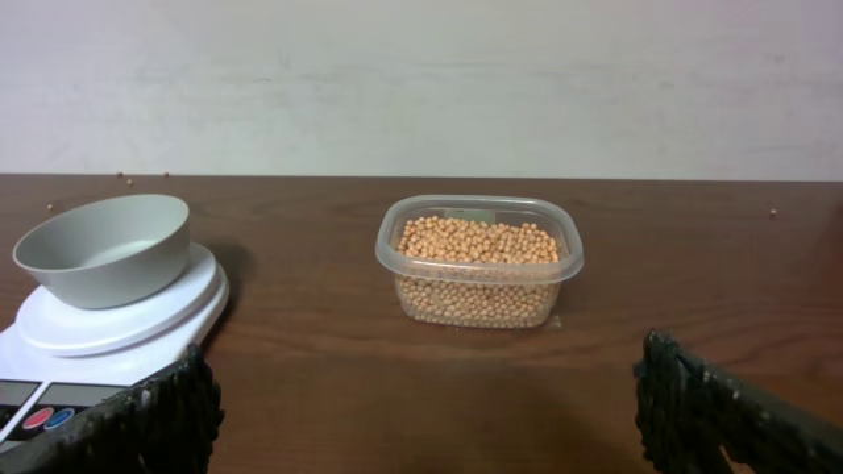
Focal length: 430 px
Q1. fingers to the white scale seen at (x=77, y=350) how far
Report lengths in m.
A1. 0.313 metres

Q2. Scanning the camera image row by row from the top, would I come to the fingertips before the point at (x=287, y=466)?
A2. Yes

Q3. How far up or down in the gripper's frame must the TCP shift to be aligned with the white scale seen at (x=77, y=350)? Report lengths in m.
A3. Down 0.125 metres

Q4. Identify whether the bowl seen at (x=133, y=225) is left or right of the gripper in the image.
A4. Left

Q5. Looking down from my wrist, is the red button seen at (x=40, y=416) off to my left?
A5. Yes

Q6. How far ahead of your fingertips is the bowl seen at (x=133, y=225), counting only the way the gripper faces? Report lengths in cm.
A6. 28.3 centimetres

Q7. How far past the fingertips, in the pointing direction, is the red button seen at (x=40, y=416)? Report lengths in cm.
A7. 12.2 centimetres

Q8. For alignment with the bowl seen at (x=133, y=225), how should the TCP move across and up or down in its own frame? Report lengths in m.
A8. Left 0.262 metres; down 0.083 metres

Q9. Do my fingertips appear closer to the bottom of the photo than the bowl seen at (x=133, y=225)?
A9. Yes

